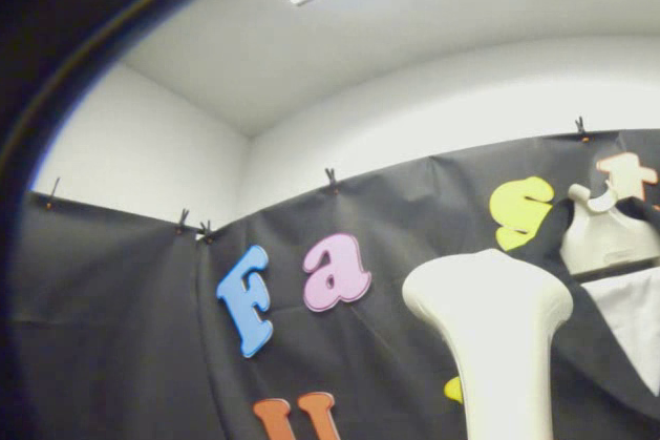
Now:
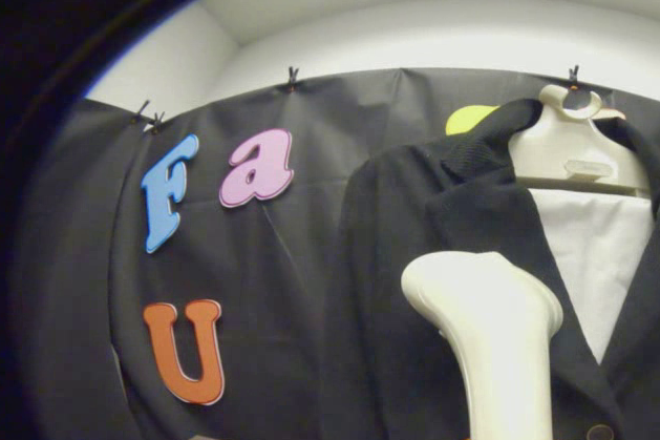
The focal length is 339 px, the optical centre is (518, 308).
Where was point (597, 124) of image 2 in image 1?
[618, 207]
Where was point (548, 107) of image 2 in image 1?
[578, 204]
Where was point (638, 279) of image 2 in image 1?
out of view
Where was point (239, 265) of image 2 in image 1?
[342, 356]
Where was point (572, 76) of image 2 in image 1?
[580, 128]
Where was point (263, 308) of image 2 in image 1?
[375, 390]
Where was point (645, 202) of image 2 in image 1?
out of view
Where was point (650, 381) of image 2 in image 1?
out of view
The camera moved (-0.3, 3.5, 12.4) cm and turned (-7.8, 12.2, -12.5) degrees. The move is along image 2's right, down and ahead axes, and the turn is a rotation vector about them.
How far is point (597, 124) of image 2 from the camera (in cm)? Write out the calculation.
Same point in image 1: (618, 207)
Lens distortion: too large to triangulate
Estimated depth ≈ 30.0 cm
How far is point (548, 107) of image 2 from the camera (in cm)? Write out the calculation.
Same point in image 1: (578, 204)
Lens distortion: too large to triangulate
Estimated depth ≈ 27.7 cm
